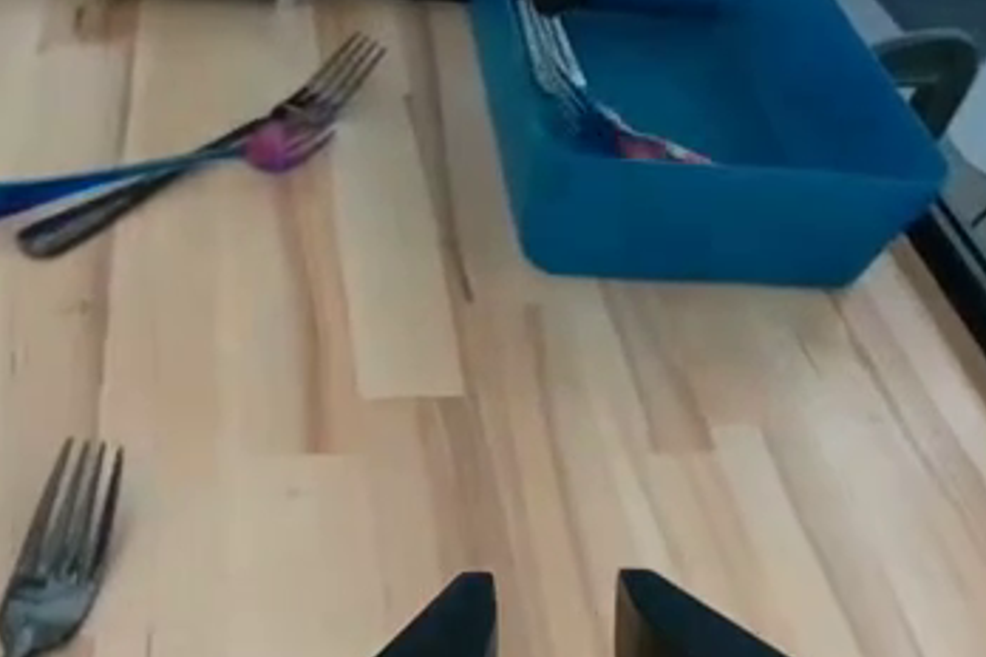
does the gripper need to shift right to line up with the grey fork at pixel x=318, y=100 nope
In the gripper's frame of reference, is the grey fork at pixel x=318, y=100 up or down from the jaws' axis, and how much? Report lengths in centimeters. up 5.9 centimeters
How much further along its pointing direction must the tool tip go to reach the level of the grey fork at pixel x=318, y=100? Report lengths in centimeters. 39.0 centimeters
